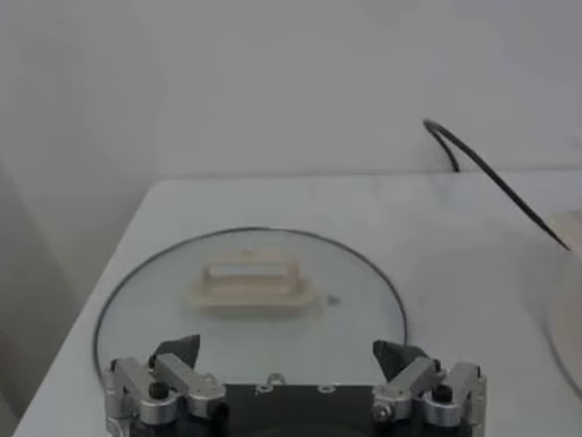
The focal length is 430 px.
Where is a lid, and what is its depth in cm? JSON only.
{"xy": [305, 340], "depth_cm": 36.6}
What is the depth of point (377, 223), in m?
0.518
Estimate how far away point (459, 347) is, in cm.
36.2
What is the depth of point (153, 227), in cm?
52.4
